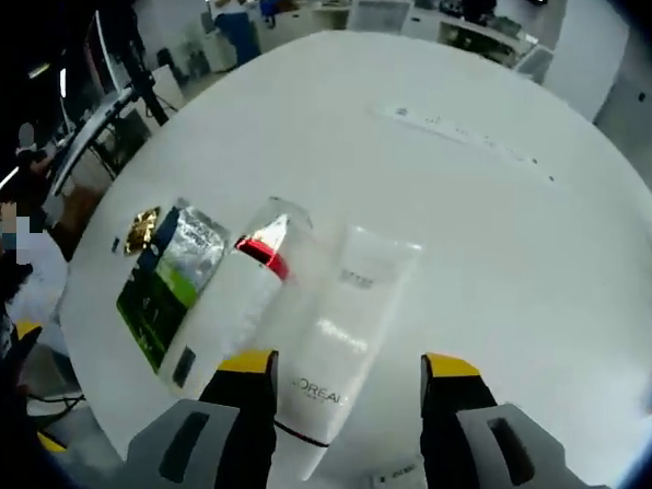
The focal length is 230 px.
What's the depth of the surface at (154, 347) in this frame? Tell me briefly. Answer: 16.2 cm, roughly.
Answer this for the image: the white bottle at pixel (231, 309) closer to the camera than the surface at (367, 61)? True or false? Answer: True
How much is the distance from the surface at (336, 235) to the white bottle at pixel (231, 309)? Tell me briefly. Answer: Close to 10.1 cm.
